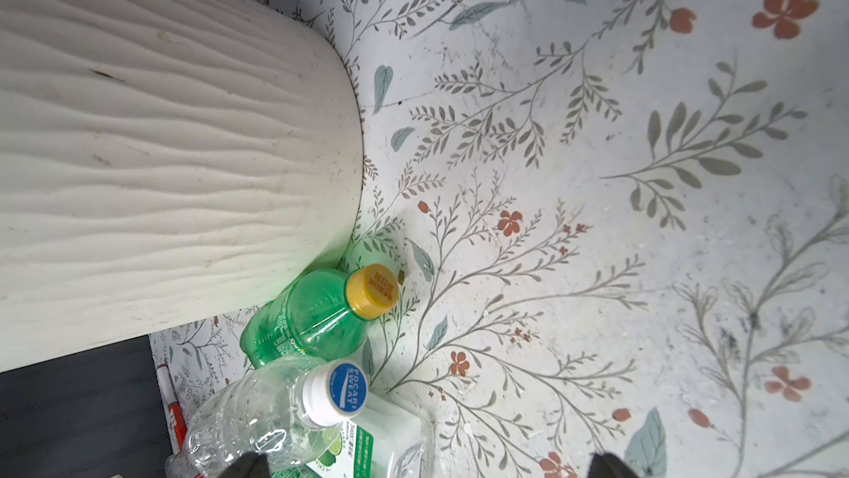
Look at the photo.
- From what you can see, is the white cap at 335,385 narrow enough to fit between fingers opened to 60 mm? Answer yes or no.
- yes
- For the white cap at 335,385 to reach the location of the green bottle at 317,321, what distances along the camera's left/right, up/down and forward/back are needed? I need it in millimetres.
- 24 mm left, 24 mm up, 48 mm forward
